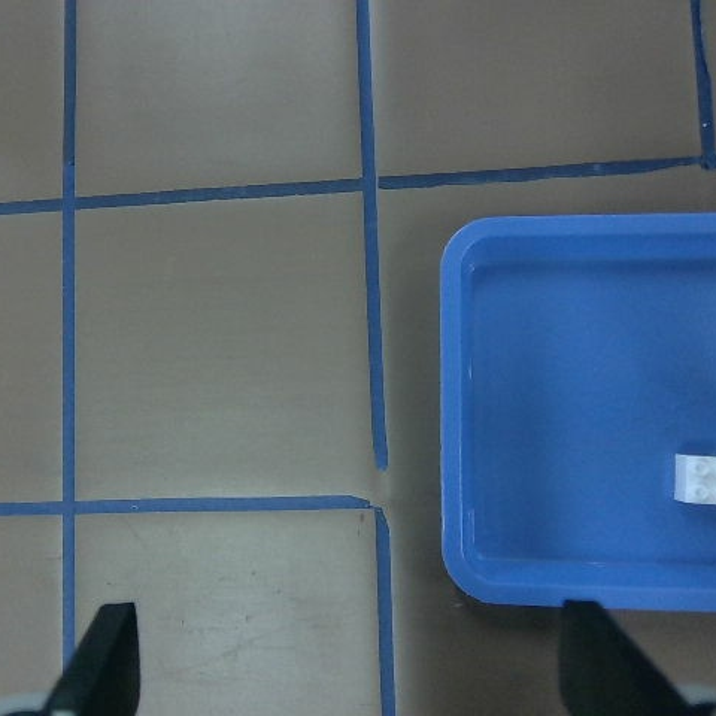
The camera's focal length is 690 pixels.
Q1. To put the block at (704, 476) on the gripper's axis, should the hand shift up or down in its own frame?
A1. down

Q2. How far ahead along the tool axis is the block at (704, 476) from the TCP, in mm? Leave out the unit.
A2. 298

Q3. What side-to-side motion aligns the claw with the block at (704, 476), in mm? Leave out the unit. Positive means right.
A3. 260

